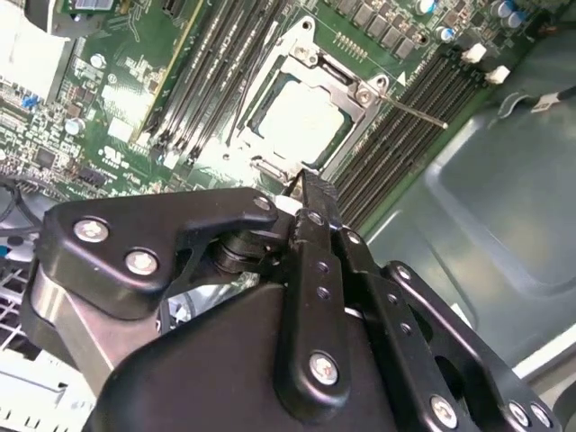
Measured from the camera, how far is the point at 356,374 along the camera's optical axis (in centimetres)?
7.6

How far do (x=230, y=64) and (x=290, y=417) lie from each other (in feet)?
0.65

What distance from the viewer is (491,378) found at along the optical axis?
0.09 metres

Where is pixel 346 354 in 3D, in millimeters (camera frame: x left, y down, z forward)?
(-12, 28, 71)

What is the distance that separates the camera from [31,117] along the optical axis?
8.96 inches

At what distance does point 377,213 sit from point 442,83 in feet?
0.32

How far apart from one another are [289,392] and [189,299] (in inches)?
11.01

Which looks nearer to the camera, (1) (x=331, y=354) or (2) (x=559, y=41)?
(1) (x=331, y=354)

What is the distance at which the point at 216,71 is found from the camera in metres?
0.21

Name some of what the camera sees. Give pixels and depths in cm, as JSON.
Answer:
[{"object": "cpu", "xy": [301, 121], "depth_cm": 22.5}, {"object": "thin lever", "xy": [409, 109], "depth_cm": 22.7}]

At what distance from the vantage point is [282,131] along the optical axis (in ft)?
0.75

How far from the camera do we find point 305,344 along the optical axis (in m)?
0.07

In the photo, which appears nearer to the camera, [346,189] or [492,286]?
[492,286]

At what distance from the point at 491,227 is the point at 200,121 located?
0.590ft

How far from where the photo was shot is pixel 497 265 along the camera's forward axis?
16.5 centimetres

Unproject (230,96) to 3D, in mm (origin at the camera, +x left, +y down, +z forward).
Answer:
(35, -73, 222)

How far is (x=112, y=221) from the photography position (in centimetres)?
7.7

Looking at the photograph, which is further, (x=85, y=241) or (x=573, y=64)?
(x=573, y=64)
